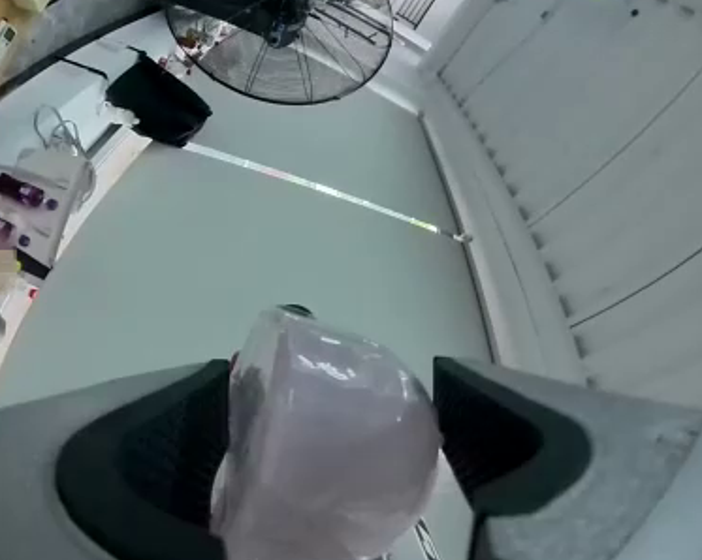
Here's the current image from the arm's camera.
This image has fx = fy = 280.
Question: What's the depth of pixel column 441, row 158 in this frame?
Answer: 7.7ft.

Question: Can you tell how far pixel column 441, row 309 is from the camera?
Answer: 4.9ft.

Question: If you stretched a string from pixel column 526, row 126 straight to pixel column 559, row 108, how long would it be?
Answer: 1.1ft.

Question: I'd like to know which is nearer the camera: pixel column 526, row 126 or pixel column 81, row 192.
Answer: Pixel column 81, row 192.

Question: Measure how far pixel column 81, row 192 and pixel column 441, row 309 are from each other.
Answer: 5.5ft.

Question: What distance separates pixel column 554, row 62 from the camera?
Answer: 5.3ft.

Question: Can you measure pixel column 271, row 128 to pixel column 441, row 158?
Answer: 5.1ft.

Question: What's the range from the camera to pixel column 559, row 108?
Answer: 5.3ft.

